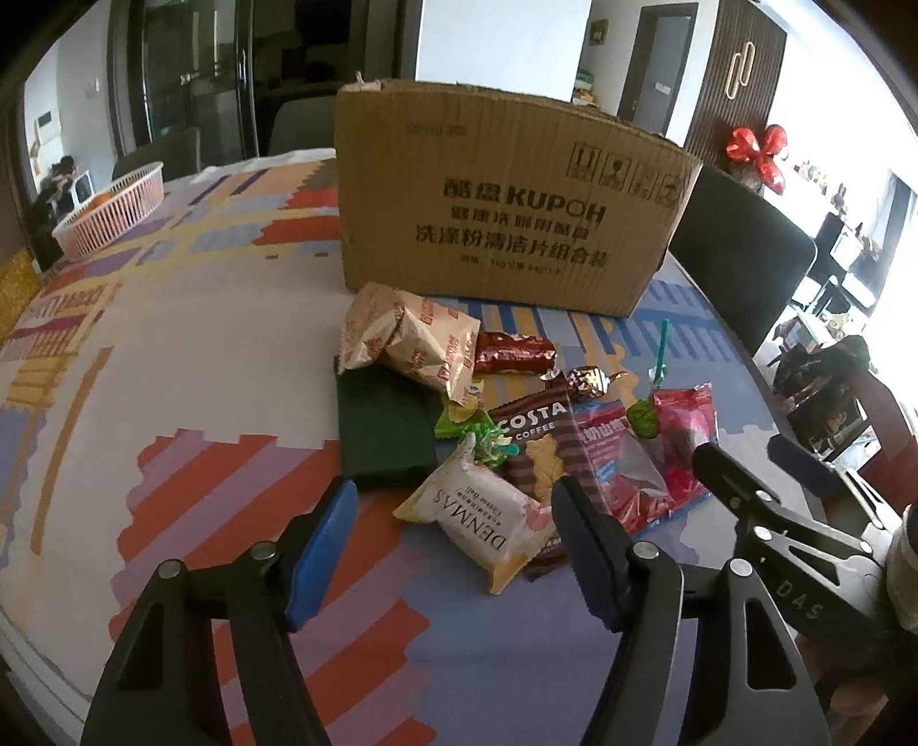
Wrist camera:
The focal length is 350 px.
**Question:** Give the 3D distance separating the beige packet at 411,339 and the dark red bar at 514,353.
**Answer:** Around 6.6 cm, point to point.

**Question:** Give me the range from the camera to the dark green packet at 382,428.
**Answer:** Around 17.6 cm.

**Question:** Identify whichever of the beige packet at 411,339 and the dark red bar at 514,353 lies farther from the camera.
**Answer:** The dark red bar sits farther back.

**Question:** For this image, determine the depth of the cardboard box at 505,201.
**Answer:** Looks like 19.2 cm.

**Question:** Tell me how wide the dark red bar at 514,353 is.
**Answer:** Around 2.4 cm across.

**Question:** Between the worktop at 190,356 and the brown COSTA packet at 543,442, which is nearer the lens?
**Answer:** It's the brown COSTA packet.

